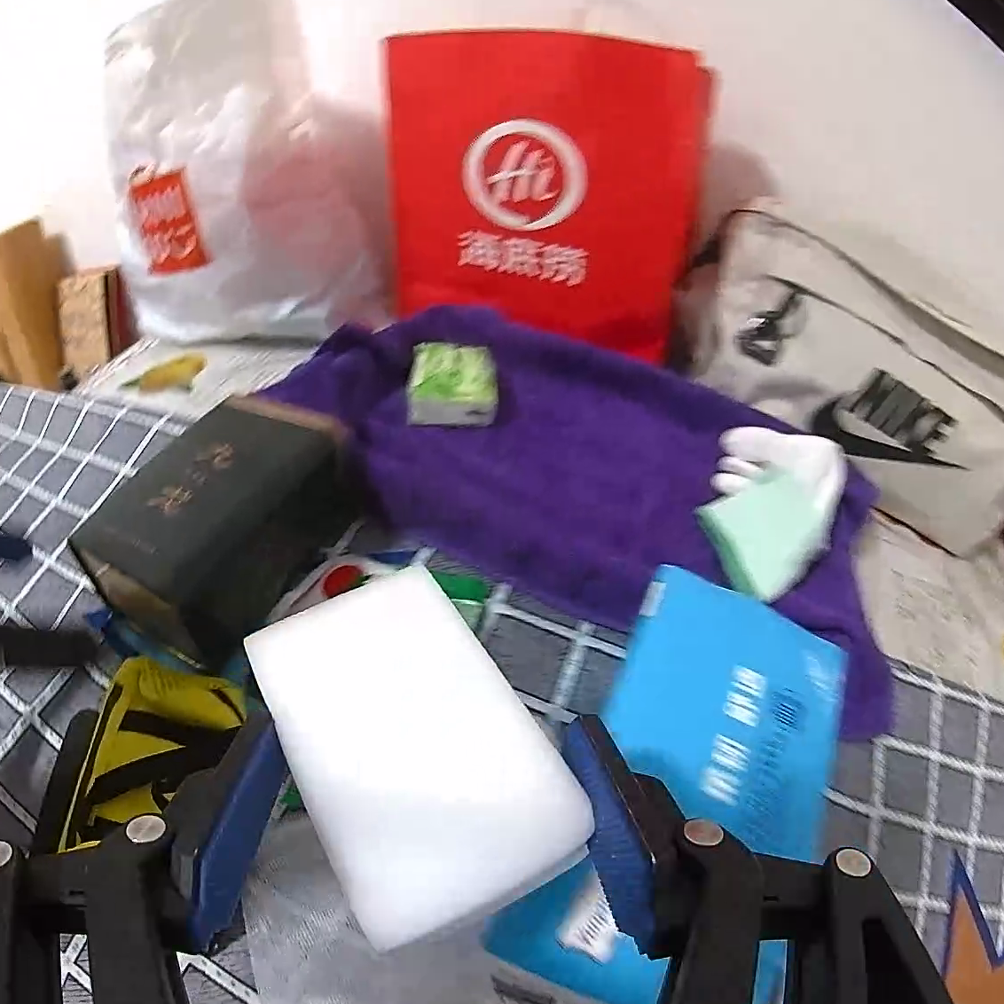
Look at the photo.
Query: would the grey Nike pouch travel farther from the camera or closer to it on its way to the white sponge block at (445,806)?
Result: Closer
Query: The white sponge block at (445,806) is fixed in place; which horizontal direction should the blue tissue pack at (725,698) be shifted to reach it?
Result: Left
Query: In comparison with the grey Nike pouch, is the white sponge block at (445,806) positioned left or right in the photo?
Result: Left
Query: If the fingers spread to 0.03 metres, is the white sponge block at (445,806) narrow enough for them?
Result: No
